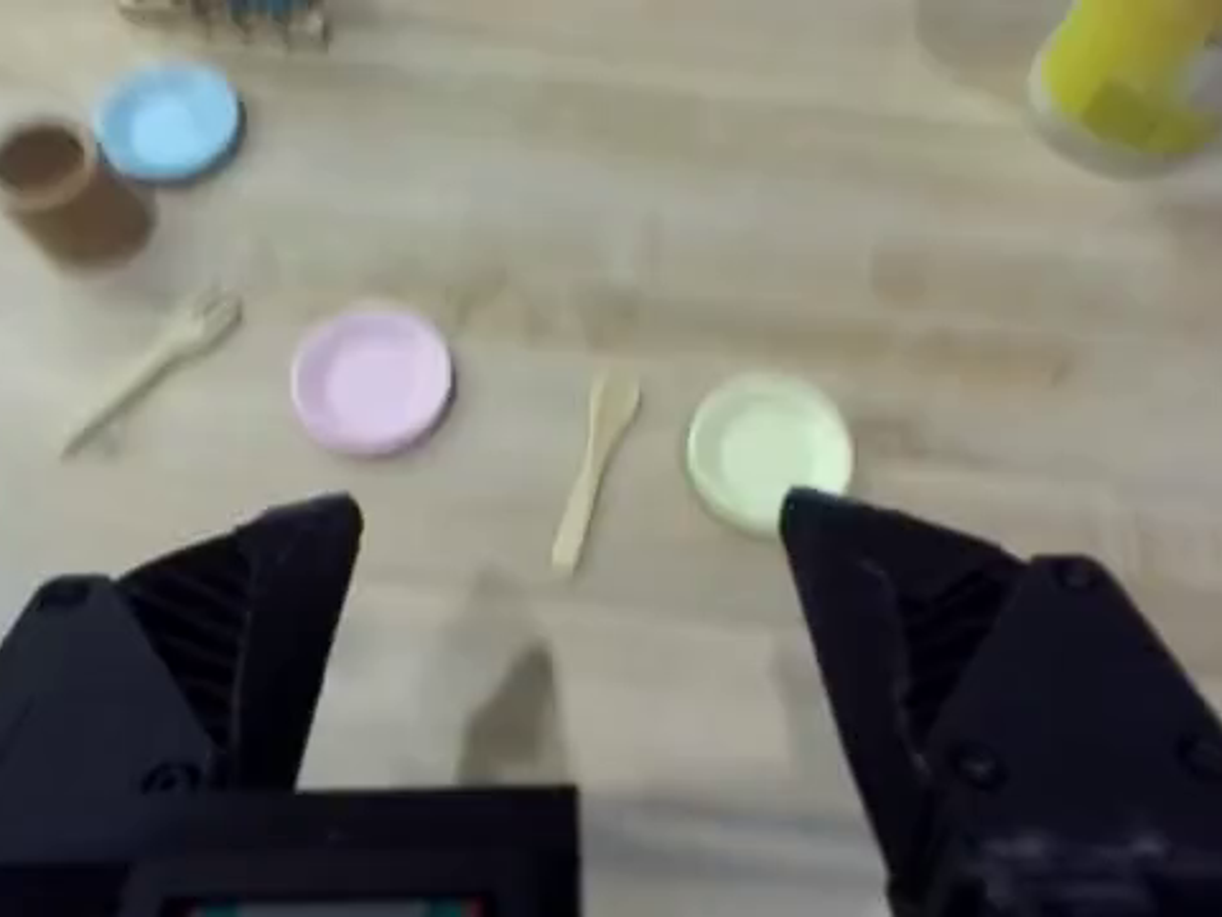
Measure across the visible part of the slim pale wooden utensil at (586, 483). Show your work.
Actual span ≈ 10.8 cm
Endpoints: (557, 571), (623, 373)
Span in pixels = √((623 − 557)² + (571 − 373)²) = 209 px
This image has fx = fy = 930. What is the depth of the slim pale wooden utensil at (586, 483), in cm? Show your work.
Depth = focal length × actual span ÷ span in pixels = 930 × 10.8 ÷ 209 = 48.1 cm
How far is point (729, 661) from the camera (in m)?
0.421
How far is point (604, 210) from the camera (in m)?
0.514
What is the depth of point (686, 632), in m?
0.426
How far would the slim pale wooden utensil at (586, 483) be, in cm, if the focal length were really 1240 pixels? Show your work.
Depth = focal length × actual span ÷ span in pixels = 1240 × 10.8 ÷ 209 = 64.1 cm
